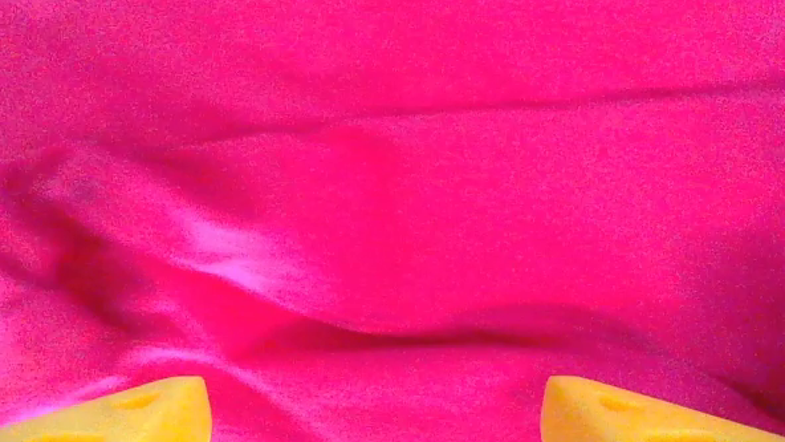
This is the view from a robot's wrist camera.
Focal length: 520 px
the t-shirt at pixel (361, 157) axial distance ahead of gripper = 5.3 inches
